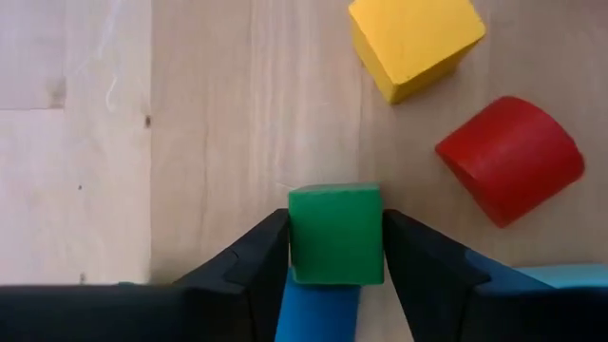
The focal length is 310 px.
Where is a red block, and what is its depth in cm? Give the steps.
Position in the image: (511, 156)
Endpoints: (480, 113), (544, 198)
Span in pixels = sqrt((544 - 480)**2 + (198 - 113)**2) = 106 px
Physical span ~ 3.4 cm
Distance = focal length * physical span / span in pixels = 310 * 3.4 / 106 = 9.9 cm
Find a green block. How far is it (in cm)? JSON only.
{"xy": [334, 209], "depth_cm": 9.4}
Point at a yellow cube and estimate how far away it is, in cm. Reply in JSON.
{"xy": [414, 34], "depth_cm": 8.9}
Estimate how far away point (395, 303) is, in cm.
12.2
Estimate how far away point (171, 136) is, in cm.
13.6
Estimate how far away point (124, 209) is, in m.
0.142
